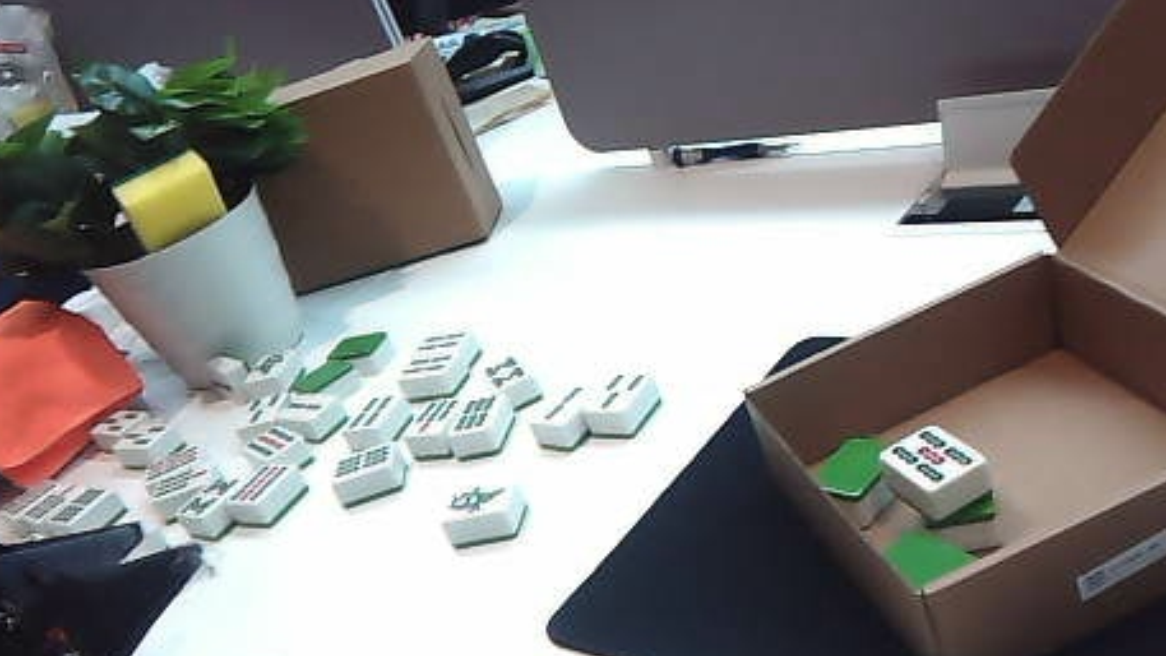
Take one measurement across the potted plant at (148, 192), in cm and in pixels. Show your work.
Physical size ≈ 22.2 cm
Opposite edges: (101, 286), (217, 58)
Size in pixels = √((217 − 101)² + (286 − 58)²) = 256 px
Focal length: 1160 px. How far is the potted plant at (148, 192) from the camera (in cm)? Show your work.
Depth = focal length × physical size ÷ size in pixels = 1160 × 22.2 ÷ 256 = 100.6 cm
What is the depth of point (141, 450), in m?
0.926
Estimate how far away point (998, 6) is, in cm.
84.1
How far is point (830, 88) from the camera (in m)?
0.970
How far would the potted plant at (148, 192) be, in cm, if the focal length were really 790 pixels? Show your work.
Depth = focal length × physical size ÷ size in pixels = 790 × 22.2 ÷ 256 = 68.5 cm
